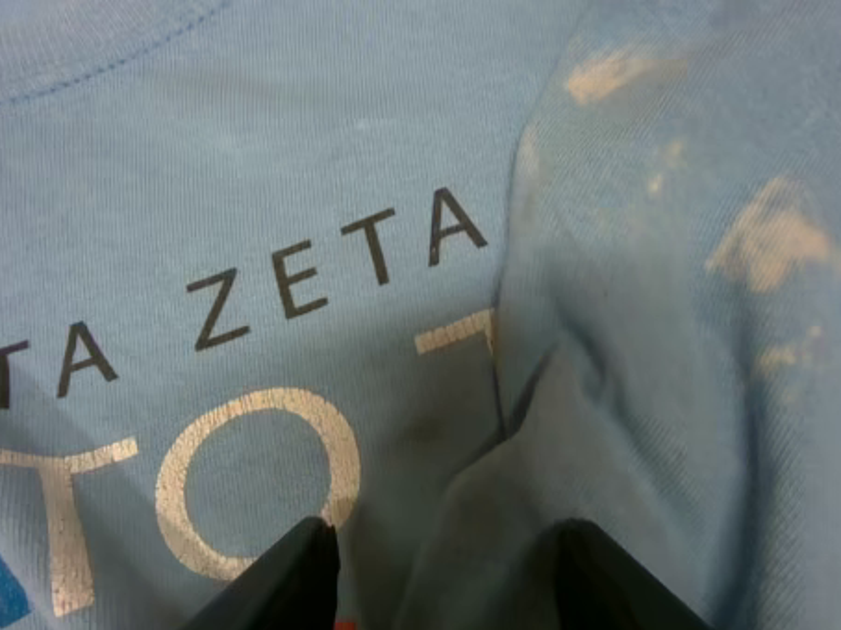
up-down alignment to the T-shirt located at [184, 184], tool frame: 4.7 centimeters up
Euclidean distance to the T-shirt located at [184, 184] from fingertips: 9.0 centimeters
